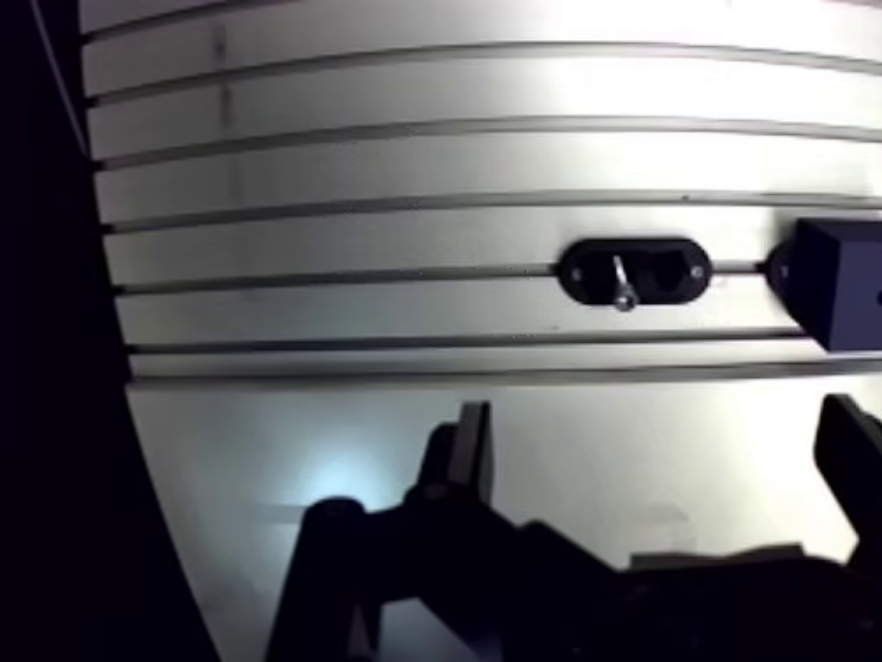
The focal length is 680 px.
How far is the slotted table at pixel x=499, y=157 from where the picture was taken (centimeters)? 43.1 centimetres
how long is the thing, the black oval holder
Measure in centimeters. 10.9 centimetres
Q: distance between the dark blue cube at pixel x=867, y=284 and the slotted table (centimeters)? 25.2 centimetres
